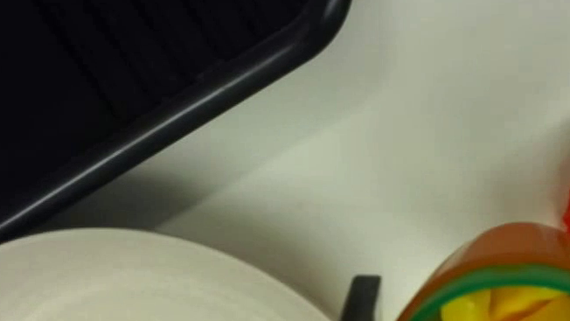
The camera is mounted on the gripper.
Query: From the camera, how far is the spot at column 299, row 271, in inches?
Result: 11.3 in
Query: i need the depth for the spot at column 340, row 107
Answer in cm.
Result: 26.7 cm
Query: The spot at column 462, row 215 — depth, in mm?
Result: 264 mm
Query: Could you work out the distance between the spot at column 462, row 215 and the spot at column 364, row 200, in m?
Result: 0.042 m
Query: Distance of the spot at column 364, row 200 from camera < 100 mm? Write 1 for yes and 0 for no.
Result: 0
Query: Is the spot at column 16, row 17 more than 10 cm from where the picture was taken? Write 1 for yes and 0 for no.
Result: 1
